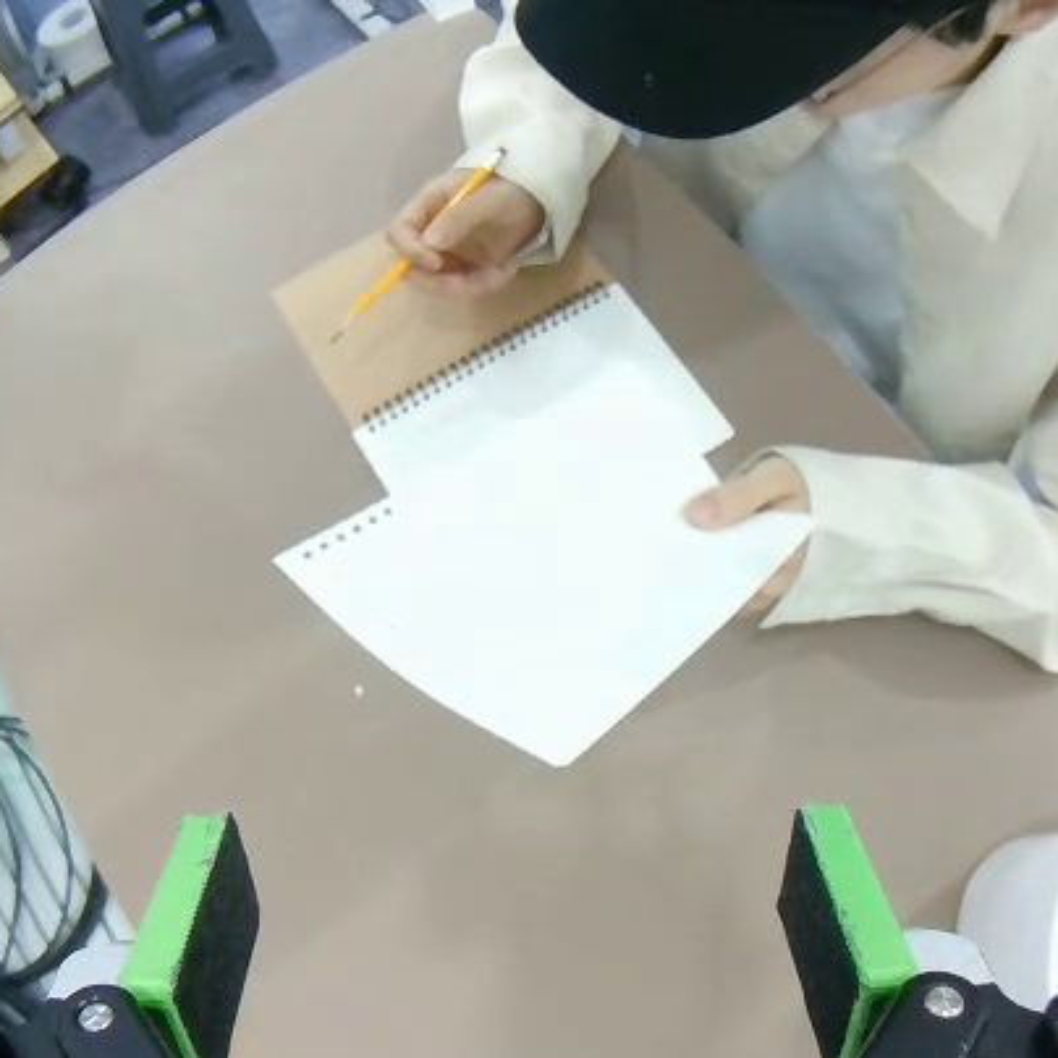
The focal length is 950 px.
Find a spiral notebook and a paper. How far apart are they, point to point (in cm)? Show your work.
Spiral notebook: at (428, 375), depth ≈ 61.1 cm
Paper: at (538, 585), depth ≈ 57.5 cm
Difference in the image plane ≈ 16.0 cm
Depth difference = 61.1 − 57.5 = 3.6 cm
Distance = √(difference in the image plane² + depth difference²) = √(16.0² + 3.6²) = 16.4 cm
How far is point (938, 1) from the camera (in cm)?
28.8
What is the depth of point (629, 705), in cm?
55.6
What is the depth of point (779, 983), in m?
0.513
